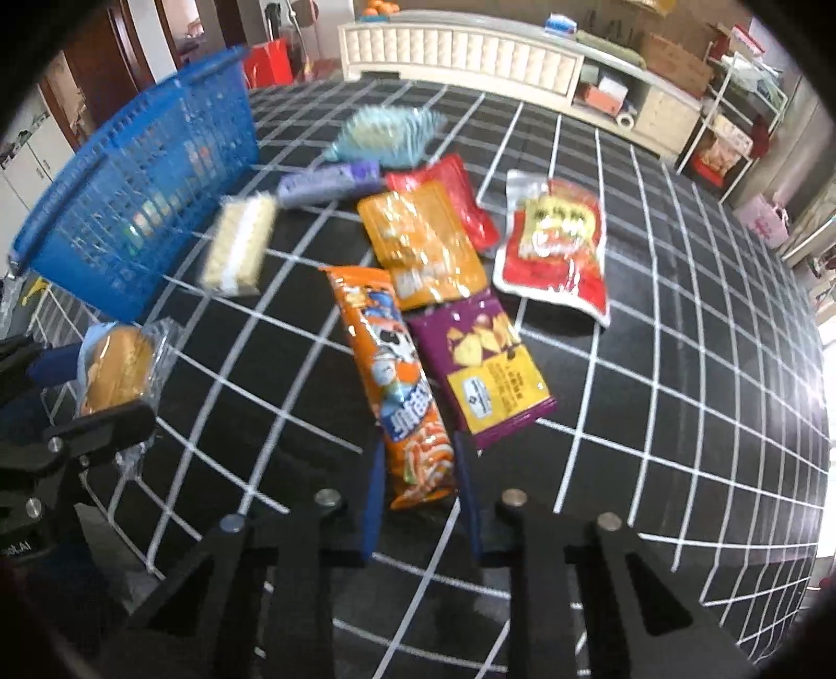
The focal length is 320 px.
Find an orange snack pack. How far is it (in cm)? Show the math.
Pixel: (394, 376)
Edges: (364, 389), (424, 372)
Apparent size = √((424 − 364)² + (389 − 372)²) = 62 px
Physical size ≈ 2.4 cm
Depth = focal length × physical size / apparent size = 320 × 2.4 / 62 = 12.4 cm
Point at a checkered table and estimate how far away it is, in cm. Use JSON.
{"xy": [653, 418], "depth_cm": 15.5}
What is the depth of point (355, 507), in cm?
7.7
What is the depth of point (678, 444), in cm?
14.8
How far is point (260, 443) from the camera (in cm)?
15.3
